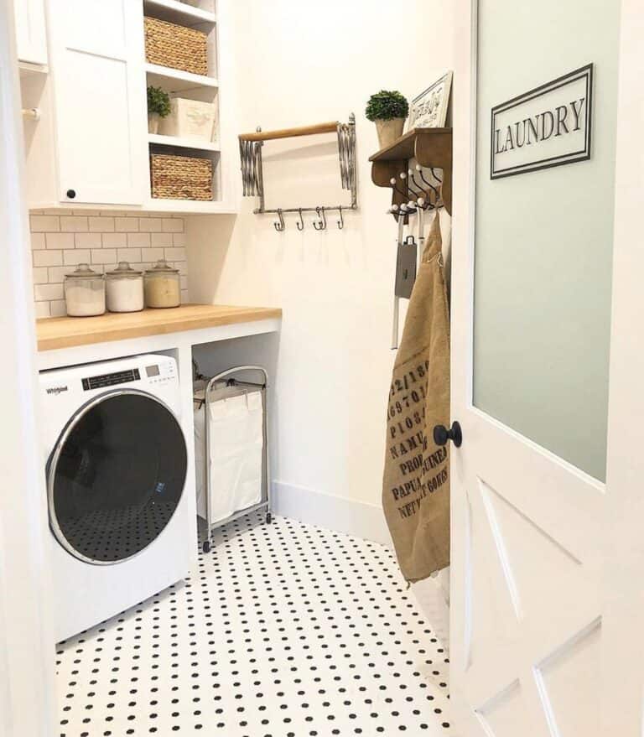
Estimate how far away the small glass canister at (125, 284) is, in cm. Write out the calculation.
Endpoints: (124, 262), (124, 313)
True size ≈ 22.6 cm
Size in the image = 313 - 262 = 51 px
Focal length ≈ 720 px
Depth = focal length × true size / size in the image = 720 × 22.6 / 51 = 319.1 cm
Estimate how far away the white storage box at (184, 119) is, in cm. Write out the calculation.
Endpoints: (160, 121), (216, 129)
True size ≈ 24.8 cm
Size in the image = √((216 - 160)² + (129 - 121)²) = 57 px
Depth = focal length × true size / size in the image = 720 × 24.8 / 57 = 313.3 cm
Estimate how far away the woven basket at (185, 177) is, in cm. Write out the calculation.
Endpoints: (150, 177), (213, 177)
True size ≈ 28.0 cm
Size in the image = 213 - 150 = 63 px
Depth = focal length × true size / size in the image = 720 × 28.0 / 63 = 320.0 cm
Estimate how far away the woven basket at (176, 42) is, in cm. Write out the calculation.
Endpoints: (144, 39), (208, 53)
True size ≈ 28.3 cm
Size in the image = √((208 - 144)² + (53 - 39)²) = 66 px
Depth = focal length × true size / size in the image = 720 × 28.3 / 66 = 308.7 cm
